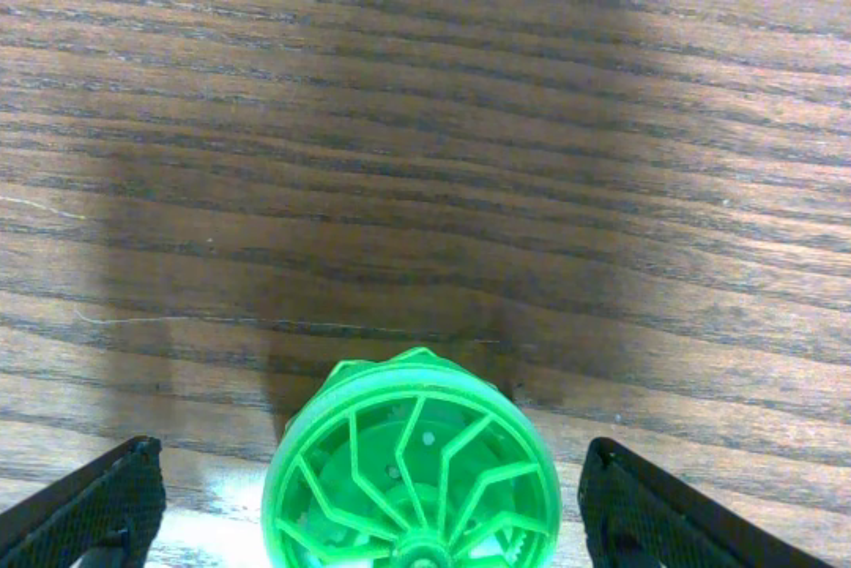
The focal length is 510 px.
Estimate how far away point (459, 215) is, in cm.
10.5
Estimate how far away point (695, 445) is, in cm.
11.2
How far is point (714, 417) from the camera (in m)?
0.111
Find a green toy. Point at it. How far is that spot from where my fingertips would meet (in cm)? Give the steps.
Where the fingertips would meet: pixel (360, 466), depth ≈ 9.5 cm
Green toy: pixel (412, 478), depth ≈ 8.0 cm
Ahead = object depth - fingertip depth = 8.0 - 9.5 = -1.5 cm
Right of the fingertips ≈ 0.8 cm
Down from the fingertips ≈ -0.3 cm
Distance = √(ahead² + right² + down²) = √((-1.5)² + 0.8² + (-0.3)²) = 1.7 cm
